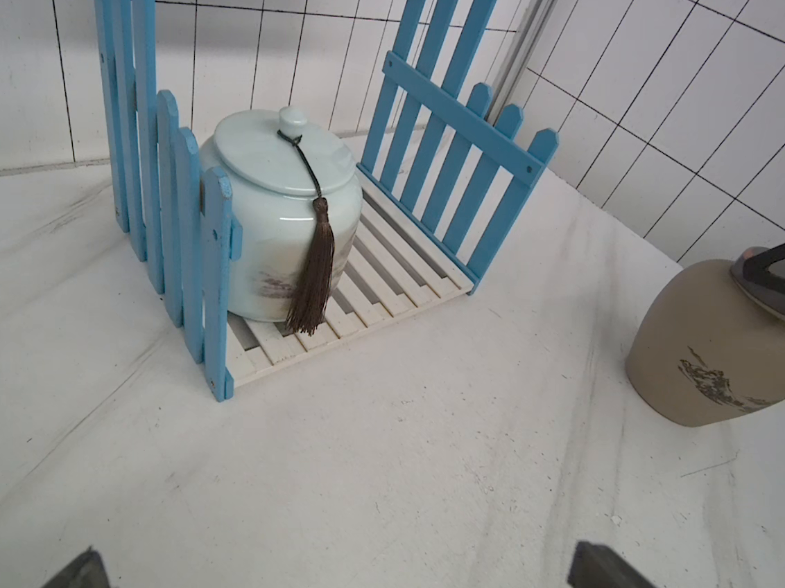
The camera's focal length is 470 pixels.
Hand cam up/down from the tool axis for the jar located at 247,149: Up.
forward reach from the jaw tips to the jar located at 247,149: 10 in.
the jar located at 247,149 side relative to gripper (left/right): Left.
